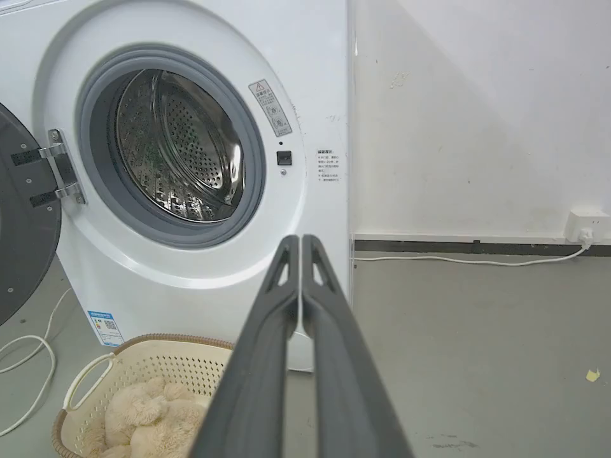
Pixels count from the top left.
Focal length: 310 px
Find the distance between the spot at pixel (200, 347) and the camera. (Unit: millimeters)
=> around 596 millimeters
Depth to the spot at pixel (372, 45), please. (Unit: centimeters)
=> around 82.9 centimeters
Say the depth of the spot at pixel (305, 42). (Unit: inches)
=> around 15.0 inches
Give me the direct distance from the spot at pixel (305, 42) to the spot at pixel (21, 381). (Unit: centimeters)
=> around 96.6 centimeters
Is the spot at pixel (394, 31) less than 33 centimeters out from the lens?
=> no
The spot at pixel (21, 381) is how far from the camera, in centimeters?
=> around 70.4 centimeters
